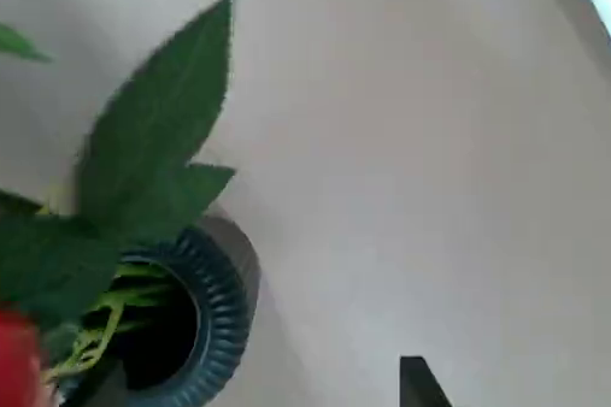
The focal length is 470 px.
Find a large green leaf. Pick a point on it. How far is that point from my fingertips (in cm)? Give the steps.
Where the fingertips would meet: pixel (266, 360), depth ~ 15.6 cm
Large green leaf: pixel (47, 266), depth ~ 15.2 cm
Ahead = object depth - fingertip depth = 15.2 - 15.6 = -0.4 cm
Right of the fingertips ~ -7.1 cm
Down from the fingertips ~ -3.2 cm
Straight-line distance = sqrt(ahead**2 + right**2 + down**2) = sqrt((-0.4)**2 + (-7.1)**2 + (-3.2)**2) = 7.8 cm
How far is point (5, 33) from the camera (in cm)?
38.8
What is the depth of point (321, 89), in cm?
40.2
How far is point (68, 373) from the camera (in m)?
0.260
